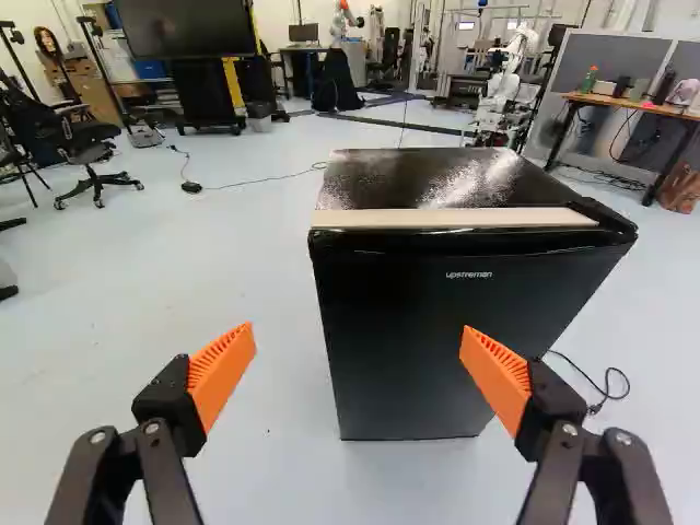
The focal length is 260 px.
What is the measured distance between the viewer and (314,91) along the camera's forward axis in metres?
5.39

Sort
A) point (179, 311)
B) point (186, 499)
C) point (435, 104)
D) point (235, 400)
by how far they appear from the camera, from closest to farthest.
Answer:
point (186, 499) < point (235, 400) < point (179, 311) < point (435, 104)

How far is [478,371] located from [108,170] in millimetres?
4173

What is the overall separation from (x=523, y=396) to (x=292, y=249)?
1.70 m

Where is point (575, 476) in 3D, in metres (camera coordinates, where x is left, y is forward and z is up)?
(-0.073, 0.087, -0.070)

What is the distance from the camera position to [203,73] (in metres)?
3.49

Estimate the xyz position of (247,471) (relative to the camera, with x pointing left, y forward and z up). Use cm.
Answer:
(35.0, 80.2, -61.9)

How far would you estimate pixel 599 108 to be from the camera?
2.48 m

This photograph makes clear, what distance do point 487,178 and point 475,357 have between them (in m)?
0.46

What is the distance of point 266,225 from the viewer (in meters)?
1.95

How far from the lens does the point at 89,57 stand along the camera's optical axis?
3750 mm

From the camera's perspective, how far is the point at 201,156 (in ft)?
10.52

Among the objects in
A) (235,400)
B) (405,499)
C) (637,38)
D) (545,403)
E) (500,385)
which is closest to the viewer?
(545,403)

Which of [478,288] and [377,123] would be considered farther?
[377,123]

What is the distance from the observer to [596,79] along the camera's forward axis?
7.791ft

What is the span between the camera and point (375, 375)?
592 mm

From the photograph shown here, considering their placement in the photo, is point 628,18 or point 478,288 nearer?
point 478,288

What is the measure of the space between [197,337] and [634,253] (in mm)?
2643

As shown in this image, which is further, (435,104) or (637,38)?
(435,104)

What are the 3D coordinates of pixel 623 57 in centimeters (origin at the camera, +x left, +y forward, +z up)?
(-234.2, 219.7, 191.4)

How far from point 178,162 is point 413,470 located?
147.28 inches

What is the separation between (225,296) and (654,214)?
3.27 m

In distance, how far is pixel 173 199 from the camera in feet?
7.51
